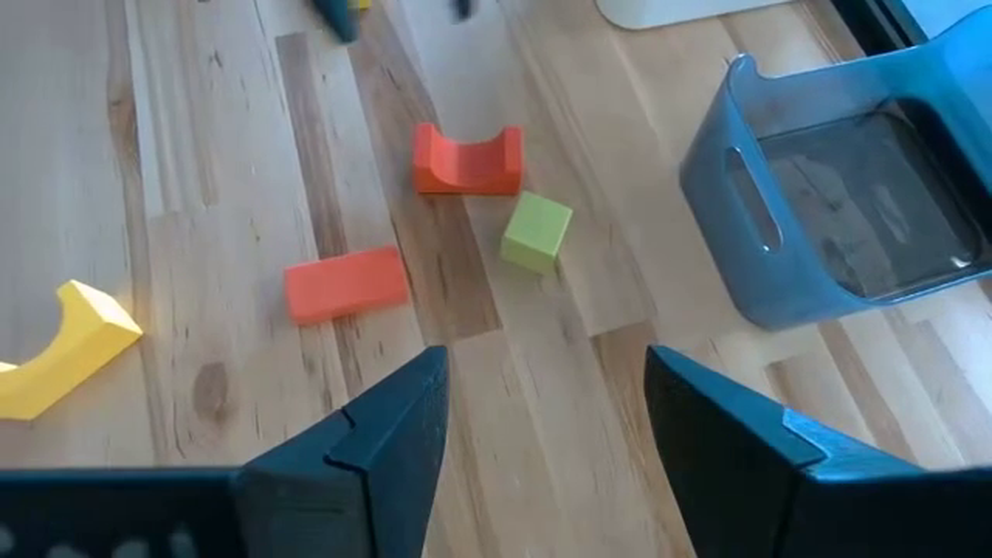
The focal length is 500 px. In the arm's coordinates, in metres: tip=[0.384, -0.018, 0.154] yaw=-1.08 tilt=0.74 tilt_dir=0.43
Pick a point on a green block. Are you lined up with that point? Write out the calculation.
Green block: pixel (538, 223)
Going straight down, the gripper lands at: (509, 431)
Offset right in the image ≈ 0.014 m
Offset up in the image ≈ 0.105 m
Image right, in the arm's axes = (cos(yaw), sin(yaw)) = (cos(-1.08), sin(-1.08)) = (0.471, -0.882)
Image up, in the arm's axes = (-sin(yaw), cos(yaw)) = (0.882, 0.471)
Move = offset right × image right + offset up × image up = 0.014 × (0.471, -0.882) + 0.105 × (0.882, 0.471) = (0.099, 0.037) m
New position = tip + move = (0.384, -0.018) + (0.099, 0.037) = (0.483, 0.019) m
Distance to move = √(0.099² + 0.037²) = 0.106 m
Lined up (within 0.02 m)? 0.106 ≥ 0.02, so no
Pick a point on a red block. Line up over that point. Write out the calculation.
Red block: pixel (349, 284)
Going straight down, the gripper lands at: (509, 431)
Offset right in the image ≈ -0.085 m
Offset up in the image ≈ 0.072 m
Image right, in the arm's axes = (cos(yaw), sin(yaw)) = (cos(-1.08), sin(-1.08)) = (0.471, -0.882)
Image up, in the arm's axes = (-sin(yaw), cos(yaw)) = (0.882, 0.471)
Move = offset right × image right + offset up × image up = -0.085 × (0.471, -0.882) + 0.072 × (0.882, 0.471) = (0.023, 0.109) m
New position = tip + move = (0.384, -0.018) + (0.023, 0.109) = (0.407, 0.091) m
Distance to move = √(0.023² + 0.109²) = 0.111 m
Already lined up (within 0.02 m)? 0.111 ≥ 0.02, so no
